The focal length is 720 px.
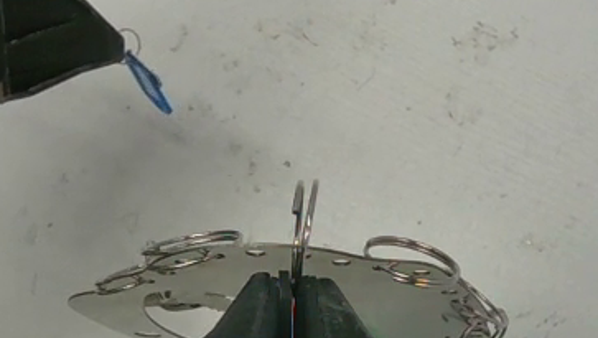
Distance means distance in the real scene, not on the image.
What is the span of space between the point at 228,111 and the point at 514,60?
17.0 centimetres

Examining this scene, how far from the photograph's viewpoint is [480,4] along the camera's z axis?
43.3cm

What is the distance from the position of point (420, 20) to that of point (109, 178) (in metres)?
0.21

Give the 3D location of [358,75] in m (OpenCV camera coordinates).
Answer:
(0.035, -0.055, 0.426)

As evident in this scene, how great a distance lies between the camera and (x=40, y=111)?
0.45 m

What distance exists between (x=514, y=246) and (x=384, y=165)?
0.271 ft

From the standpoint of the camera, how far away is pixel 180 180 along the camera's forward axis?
1.362ft

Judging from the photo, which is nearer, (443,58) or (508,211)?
(508,211)

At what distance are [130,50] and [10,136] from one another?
91 millimetres

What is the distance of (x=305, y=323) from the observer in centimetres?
11.3

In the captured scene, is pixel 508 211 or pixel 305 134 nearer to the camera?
pixel 508 211

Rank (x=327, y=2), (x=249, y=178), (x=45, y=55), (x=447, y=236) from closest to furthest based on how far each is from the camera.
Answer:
(x=45, y=55)
(x=447, y=236)
(x=249, y=178)
(x=327, y=2)

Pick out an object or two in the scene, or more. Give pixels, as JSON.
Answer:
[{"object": "keyring", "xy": [414, 244]}]

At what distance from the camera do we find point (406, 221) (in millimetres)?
386

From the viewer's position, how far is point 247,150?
0.42 meters

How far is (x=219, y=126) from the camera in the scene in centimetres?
42.5

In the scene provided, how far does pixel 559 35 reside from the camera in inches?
16.43

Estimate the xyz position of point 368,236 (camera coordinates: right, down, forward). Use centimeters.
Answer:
(3.8, 3.7, 38.6)
